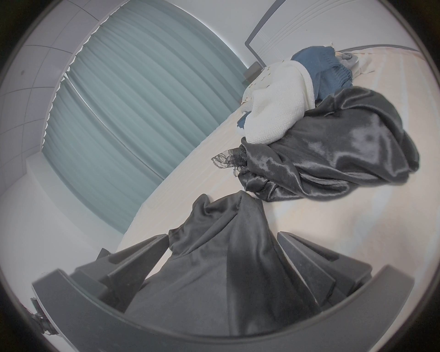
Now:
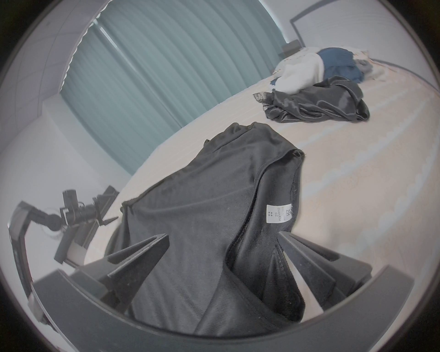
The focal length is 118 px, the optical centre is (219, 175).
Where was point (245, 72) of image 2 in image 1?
[213, 109]
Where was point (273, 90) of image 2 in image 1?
[243, 141]
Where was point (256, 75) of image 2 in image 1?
[225, 110]
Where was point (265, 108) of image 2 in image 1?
[236, 172]
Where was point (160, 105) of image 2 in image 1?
[137, 159]
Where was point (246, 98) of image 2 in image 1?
[217, 142]
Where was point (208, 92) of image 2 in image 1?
[182, 138]
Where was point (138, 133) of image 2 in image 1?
[122, 191]
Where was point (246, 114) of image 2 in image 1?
[216, 174]
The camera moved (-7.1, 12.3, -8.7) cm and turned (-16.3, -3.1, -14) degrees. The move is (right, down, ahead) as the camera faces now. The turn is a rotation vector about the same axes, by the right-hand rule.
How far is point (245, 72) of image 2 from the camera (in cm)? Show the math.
In image 1: (213, 109)
Lens distortion: too large to triangulate
Depth by eye: about 106.1 cm
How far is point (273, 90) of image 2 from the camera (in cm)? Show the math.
In image 1: (243, 141)
Lens distortion: too large to triangulate
Depth by eye: about 23.3 cm
